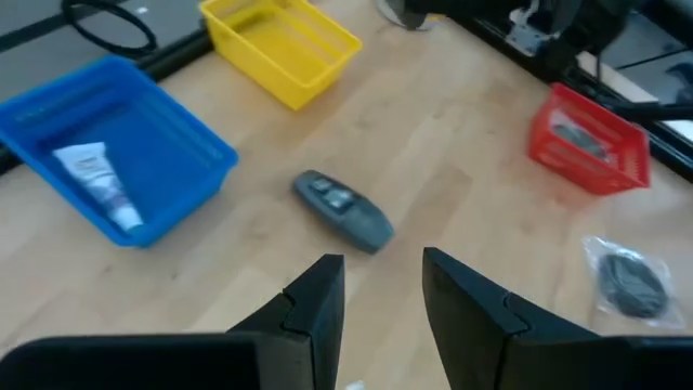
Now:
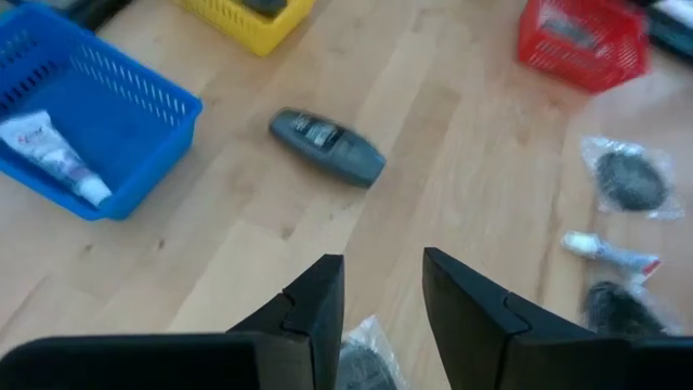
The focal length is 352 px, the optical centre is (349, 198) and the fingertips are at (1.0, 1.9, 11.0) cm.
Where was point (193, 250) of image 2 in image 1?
[202, 287]
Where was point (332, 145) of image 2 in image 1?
[347, 209]
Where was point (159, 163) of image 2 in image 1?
[189, 202]
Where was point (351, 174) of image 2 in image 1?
[359, 239]
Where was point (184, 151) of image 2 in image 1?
[212, 194]
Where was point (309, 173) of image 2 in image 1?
[320, 232]
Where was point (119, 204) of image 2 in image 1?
[145, 233]
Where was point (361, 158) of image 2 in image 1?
[371, 226]
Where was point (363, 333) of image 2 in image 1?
out of view
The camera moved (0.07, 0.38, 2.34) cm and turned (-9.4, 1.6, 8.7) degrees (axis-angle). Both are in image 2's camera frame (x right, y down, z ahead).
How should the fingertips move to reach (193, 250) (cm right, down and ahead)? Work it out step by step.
Match in image 1: (202, 287)
Lens distortion: small
With the camera's turn undone = (202, 287) rotated by (9.4, -1.6, -8.7) degrees = (206, 250)
Shift in x = 206 - 193 = 13 px
Pixels from centre = 206 - 349 = -143 px
Depth = (focal length * move right - pixels from centre * move ahead) / shift = (352 * 0.07 - (-143) * 2.34) / 13 = (24.64 - (-334.62)) / 13 = 359.26 / 13 = 27.6 cm
Right of the camera = (x - centre x) * depth / focal length = (193 - 349) * 27.6 / 352 = -12.2 cm
Down from the camera = (y - centre y) * depth / focal length = (250 - 198) * 27.6 / 352 = 4.1 cm
From the fingertips = (right, down, depth) - fingertips = (-12.2, 4.1, 27.6) - (1.0, 1.9, 11.0) = (-13.2, 2.2, 16.6) cm
Between the fingers? no
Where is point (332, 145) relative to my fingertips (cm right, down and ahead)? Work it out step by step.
Match in image 1: (347, 209)
Lens distortion: small
With the camera's turn undone = (347, 209) rotated by (9.4, -1.6, -8.7) degrees = (334, 152)
Shift in y = 152 - 145 = 7 px, too small to triangulate
Depth ≈ 30.2 cm
Right of the camera = (x - centre x) * depth / focal length = (332 - 349) * 30.2 / 352 = -1.5 cm
Down from the camera = (y - centre y) * depth / focal length = (145 - 198) * 30.2 / 352 = -4.5 cm
From the fingertips = (right, down, depth) - fingertips = (-1.5, -4.5, 30.2) - (1.0, 1.9, 11.0) = (-2.5, -6.4, 19.2) cm
Between the fingers? no
